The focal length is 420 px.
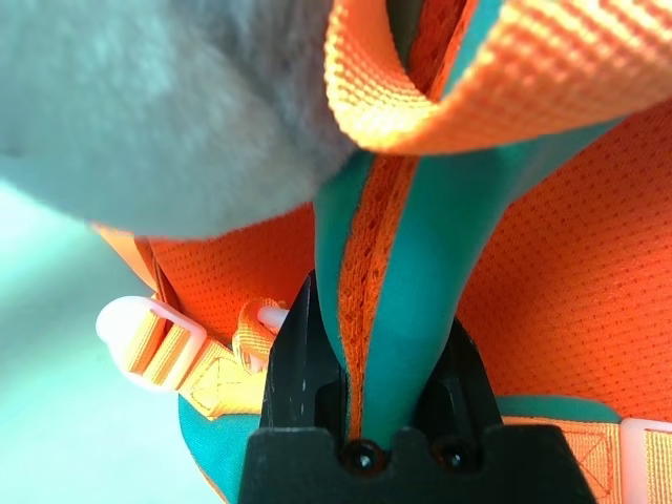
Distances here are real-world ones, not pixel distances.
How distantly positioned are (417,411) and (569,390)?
0.161 ft

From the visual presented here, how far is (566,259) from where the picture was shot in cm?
9.7

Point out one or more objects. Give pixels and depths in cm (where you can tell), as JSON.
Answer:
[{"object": "white plastic buckle", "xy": [131, 326]}, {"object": "orange strap", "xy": [473, 85], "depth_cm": 4.2}]

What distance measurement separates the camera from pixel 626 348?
99mm

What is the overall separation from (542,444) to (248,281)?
87mm

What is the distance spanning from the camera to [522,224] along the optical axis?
0.096 metres

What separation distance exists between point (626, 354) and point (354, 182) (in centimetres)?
8.5

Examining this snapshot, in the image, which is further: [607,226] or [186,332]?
[186,332]

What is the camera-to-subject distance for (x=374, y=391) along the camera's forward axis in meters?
0.078

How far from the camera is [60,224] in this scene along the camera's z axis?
301 mm

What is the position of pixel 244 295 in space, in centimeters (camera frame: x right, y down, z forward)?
(-2.6, 1.4, 12.7)

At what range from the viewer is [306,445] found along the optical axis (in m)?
0.062

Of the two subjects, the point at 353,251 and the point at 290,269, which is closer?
the point at 353,251

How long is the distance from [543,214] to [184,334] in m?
0.105

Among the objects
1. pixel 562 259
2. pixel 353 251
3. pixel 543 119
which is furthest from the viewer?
pixel 562 259

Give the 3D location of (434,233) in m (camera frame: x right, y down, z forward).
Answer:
(0.016, -0.003, 0.062)

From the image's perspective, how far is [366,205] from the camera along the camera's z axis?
2.50 inches

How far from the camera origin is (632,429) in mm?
103
